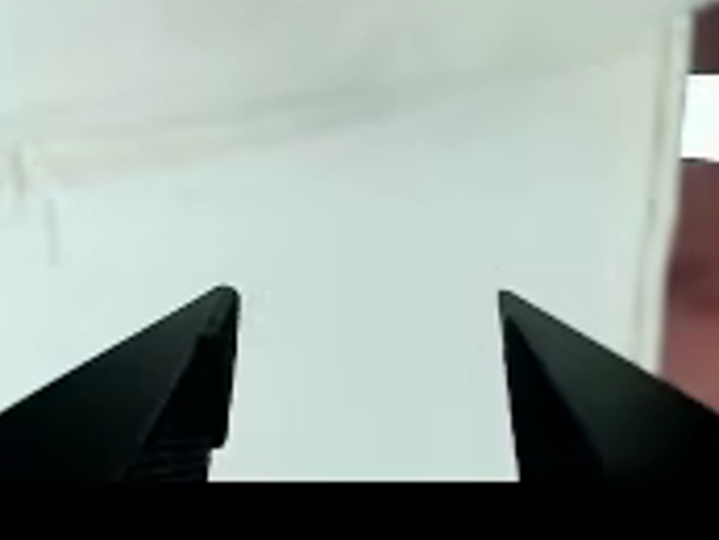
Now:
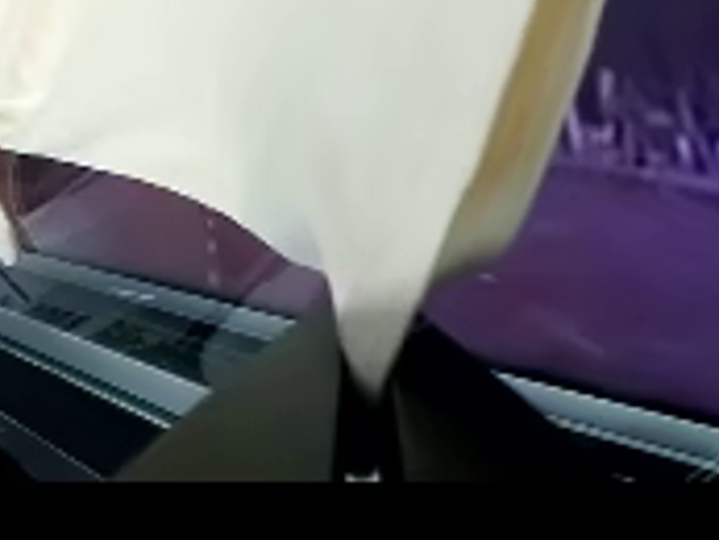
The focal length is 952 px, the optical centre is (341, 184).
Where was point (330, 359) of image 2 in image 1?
on the gripper
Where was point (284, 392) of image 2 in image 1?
on the gripper
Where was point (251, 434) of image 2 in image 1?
on the gripper
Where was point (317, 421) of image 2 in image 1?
on the gripper
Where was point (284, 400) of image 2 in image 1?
on the gripper
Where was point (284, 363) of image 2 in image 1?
on the gripper
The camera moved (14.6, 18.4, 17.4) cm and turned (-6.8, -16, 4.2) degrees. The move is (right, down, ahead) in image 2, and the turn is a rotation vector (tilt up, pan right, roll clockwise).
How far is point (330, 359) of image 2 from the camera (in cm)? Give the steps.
Same point in image 1: it moves with the camera, so can't triangulate
Depth ~ 13.2 cm
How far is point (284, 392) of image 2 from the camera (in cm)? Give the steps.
Same point in image 1: it moves with the camera, so can't triangulate
Depth ~ 11.9 cm
